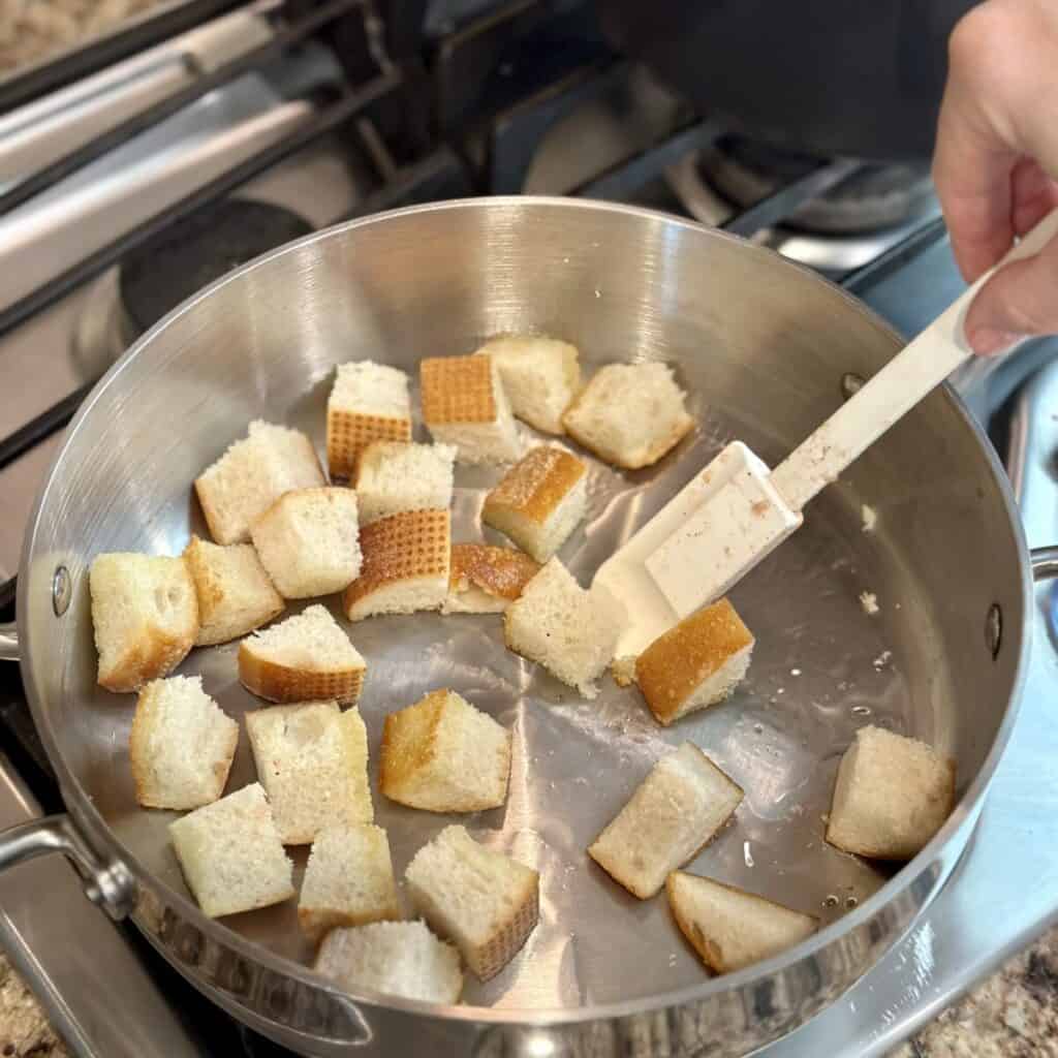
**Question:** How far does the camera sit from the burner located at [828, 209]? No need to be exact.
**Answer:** Maybe 717 millimeters.

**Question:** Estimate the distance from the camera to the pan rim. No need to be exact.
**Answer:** The depth is 448 millimeters.

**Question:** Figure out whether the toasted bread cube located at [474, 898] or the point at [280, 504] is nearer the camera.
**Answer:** Pretty sure it's the toasted bread cube located at [474, 898].

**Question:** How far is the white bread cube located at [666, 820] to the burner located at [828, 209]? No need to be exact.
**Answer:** I'd say 285 millimeters.

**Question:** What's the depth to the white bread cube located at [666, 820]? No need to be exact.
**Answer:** Close to 548 millimeters.

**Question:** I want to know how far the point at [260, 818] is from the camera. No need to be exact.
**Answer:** It's roughly 542 millimeters from the lens.

